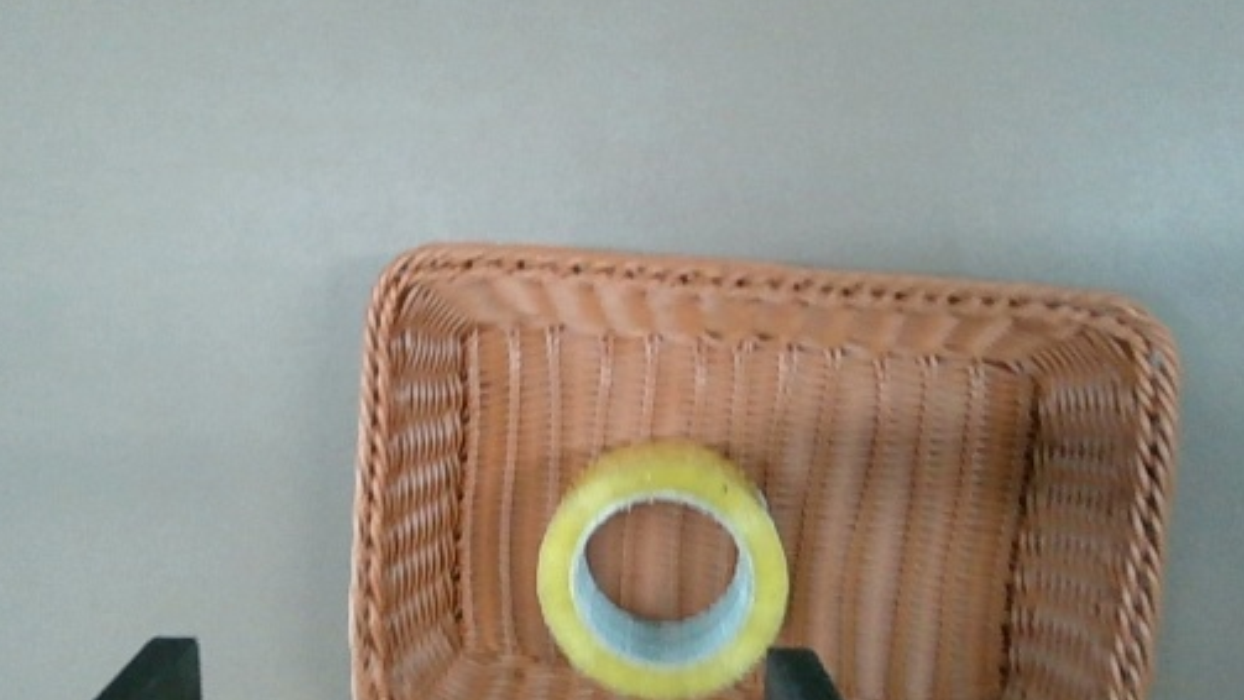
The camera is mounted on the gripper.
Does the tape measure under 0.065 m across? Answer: no
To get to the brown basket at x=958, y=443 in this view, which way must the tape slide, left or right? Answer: right
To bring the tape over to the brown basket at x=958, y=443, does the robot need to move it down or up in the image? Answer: up
